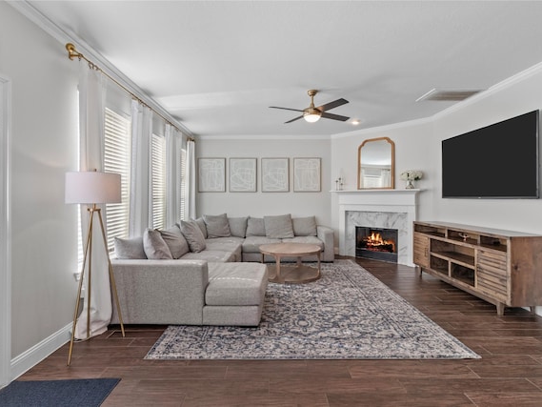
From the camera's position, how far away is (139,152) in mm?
3793

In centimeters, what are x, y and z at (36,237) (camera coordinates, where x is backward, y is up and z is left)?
(-232, -27, 184)

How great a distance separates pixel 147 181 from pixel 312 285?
9.14 ft

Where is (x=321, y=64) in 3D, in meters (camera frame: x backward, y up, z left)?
(-3.18, 1.49, -0.54)

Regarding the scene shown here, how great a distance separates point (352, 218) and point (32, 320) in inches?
219

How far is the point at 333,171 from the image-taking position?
669 cm

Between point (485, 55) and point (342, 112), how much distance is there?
2.16 meters

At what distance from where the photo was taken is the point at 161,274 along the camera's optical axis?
2.91 metres

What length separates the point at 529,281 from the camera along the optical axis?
123 inches

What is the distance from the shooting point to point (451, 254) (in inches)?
165

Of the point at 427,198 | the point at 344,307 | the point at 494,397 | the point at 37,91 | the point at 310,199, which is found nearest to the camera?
the point at 494,397

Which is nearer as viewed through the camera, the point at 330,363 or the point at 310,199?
the point at 330,363

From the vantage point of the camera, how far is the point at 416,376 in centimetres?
214

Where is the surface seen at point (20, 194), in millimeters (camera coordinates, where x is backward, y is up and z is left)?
(-2169, 63, 1845)

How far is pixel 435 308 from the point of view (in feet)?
11.3

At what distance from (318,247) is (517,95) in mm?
3166

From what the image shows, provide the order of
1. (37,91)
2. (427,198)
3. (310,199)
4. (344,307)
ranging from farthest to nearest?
(310,199) > (427,198) > (344,307) > (37,91)

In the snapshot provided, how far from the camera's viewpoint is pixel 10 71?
82.2 inches

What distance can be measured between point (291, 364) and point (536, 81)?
3.98 m

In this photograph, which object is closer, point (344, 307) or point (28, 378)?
point (28, 378)

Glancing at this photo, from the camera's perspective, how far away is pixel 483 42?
9.15 feet

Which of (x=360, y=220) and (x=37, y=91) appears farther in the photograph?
(x=360, y=220)

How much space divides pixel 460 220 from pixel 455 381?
320 cm
